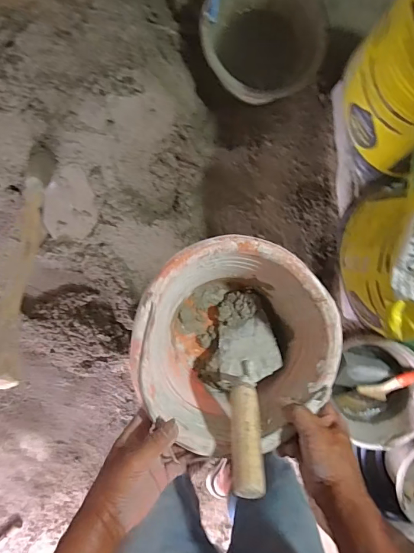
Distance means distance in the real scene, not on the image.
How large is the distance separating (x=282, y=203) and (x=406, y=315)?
0.603m

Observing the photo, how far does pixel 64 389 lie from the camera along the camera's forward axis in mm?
1082

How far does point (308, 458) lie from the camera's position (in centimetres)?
44.5

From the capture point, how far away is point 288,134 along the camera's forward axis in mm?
1060

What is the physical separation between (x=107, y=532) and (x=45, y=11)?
3.448 ft

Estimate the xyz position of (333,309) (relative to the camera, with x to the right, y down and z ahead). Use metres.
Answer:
(0.156, 0.040, 0.490)

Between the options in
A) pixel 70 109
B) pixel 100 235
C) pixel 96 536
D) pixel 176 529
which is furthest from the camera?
pixel 100 235

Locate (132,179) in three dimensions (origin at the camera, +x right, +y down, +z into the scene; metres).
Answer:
(-0.197, -0.258, 1.057)

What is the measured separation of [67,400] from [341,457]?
849 mm

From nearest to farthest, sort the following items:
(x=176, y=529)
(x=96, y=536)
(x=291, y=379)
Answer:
(x=96, y=536)
(x=291, y=379)
(x=176, y=529)

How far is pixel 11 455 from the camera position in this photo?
3.644 ft

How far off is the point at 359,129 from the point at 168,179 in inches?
18.49

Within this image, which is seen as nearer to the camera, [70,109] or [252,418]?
[252,418]

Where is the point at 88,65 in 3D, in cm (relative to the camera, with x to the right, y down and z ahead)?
(-26.8, -47.6, 90.0)

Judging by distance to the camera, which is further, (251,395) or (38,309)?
(38,309)

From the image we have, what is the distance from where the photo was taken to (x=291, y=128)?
105.6cm

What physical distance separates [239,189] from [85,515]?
0.847m

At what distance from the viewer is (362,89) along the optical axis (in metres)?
0.752

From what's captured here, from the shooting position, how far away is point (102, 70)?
35.69 inches

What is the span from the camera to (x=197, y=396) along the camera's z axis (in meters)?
0.557

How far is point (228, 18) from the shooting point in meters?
0.943

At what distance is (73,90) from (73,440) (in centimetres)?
90.2

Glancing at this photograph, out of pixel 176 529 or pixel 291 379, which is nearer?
pixel 291 379
